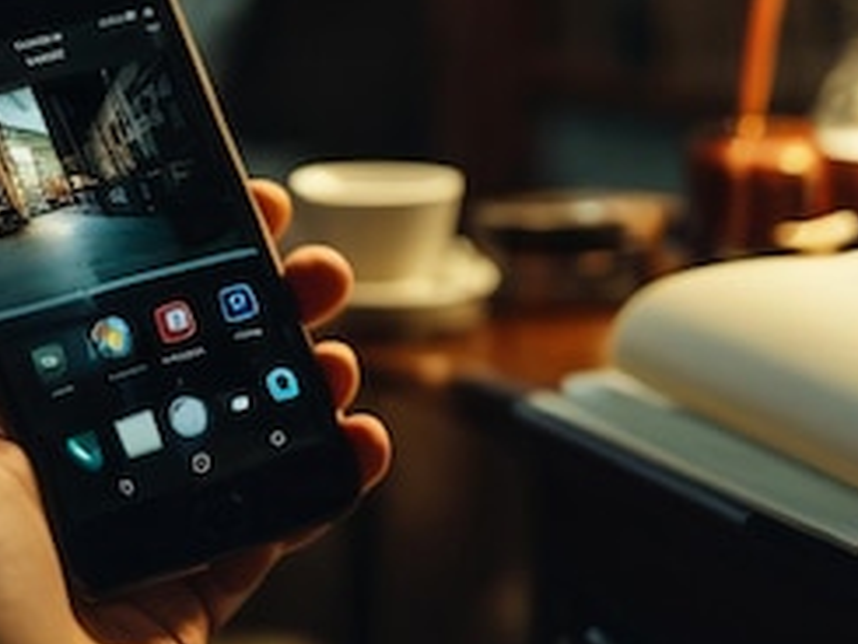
Width of the white ceramic cup near (379, 215) greater than 0.1 metres? Write 1 for yes and 0 for no.
Answer:
0
what depth is the white ceramic cup near (379, 215) at
Reply in plain English.
Answer:
The camera's distance to the white ceramic cup near (379, 215) comes out to 1.57 metres.
